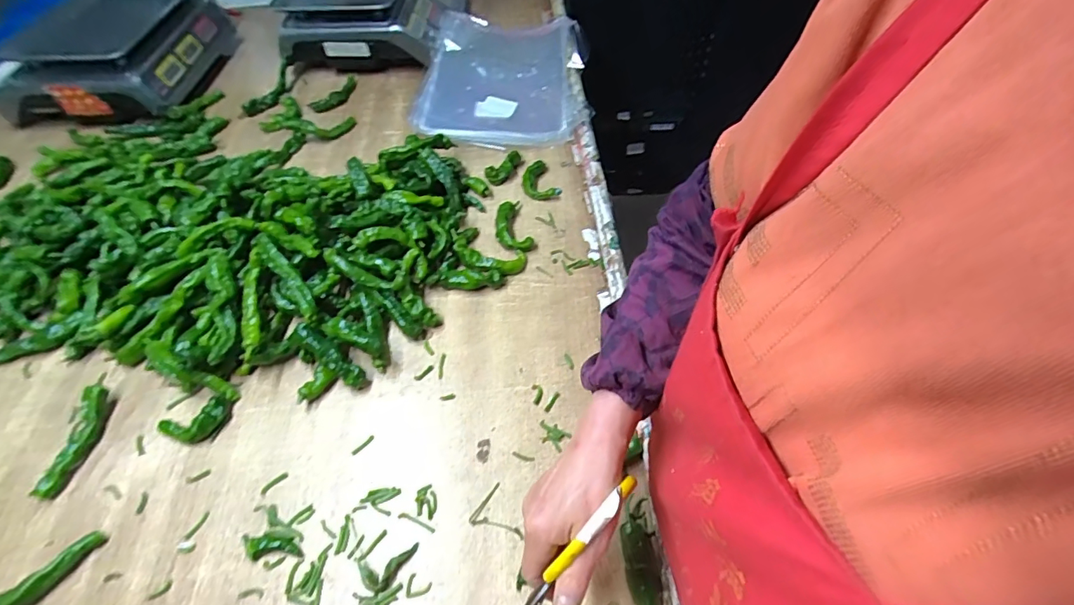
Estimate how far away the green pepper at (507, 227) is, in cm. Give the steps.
Opposite edges: (505, 201), (525, 252)
Actual size ≈ 8.1 cm
Size in pixels = √((525 - 505)² + (252 - 201)²) = 55 px
Focal length ≈ 490 px
Distance from the camera = focal length · actual size / size in pixels = 490 · 8.1 / 55 = 72.2 cm
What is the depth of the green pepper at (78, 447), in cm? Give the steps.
Opposite edges: (106, 386), (46, 500)
Actual size ≈ 14.4 cm
Size in pixels = √((106 - 46)² + (500 - 386)²) = 129 px
Distance from the camera = focal length · actual size / size in pixels = 490 · 14.4 / 129 = 54.7 cm
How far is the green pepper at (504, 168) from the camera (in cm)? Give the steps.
Opposite edges: (486, 179), (521, 156)
Actual size ≈ 7.0 cm
Size in pixels = √((521 - 486)² + (179 - 156)²) = 42 px
Distance from the camera = focal length · actual size / size in pixels = 490 · 7.0 / 42 = 81.7 cm
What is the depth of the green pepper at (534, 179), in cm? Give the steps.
Opposite edges: (534, 161), (555, 198)
Actual size ≈ 6.9 cm
Size in pixels = √((555 - 534)² + (198 - 161)²) = 43 px
Distance from the camera = focal length · actual size / size in pixels = 490 · 6.9 / 43 = 78.6 cm
